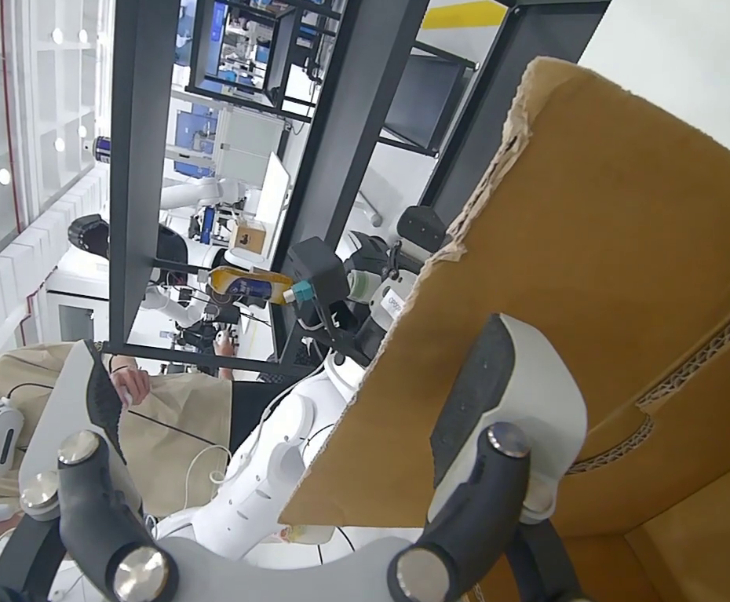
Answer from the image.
[request] what is the distance from camera to the surface at 414,17 minus the distance to the surface at 609,310
Use cm.
[reply] The surface at 414,17 is 36.9 centimetres farther back.
[request] Which one's nearer, the surface at 392,550 or the surface at 579,520?
[reply] Should be the surface at 392,550.
[request] What distance separates the surface at 659,158 from the camera? Use cm.
[reply] 9.2 centimetres, roughly.
[request] Assess if the surface at 684,109 is at a larger distance from the camera than the surface at 118,275.
[reply] No.
[request] How far is the surface at 609,310 away from the surface at 392,550? Use cm.
[reply] Approximately 9.5 centimetres.
[request] How far is it from the surface at 659,158 over to the surface at 684,109? Use cm.
[reply] About 32.4 centimetres, straight-line.
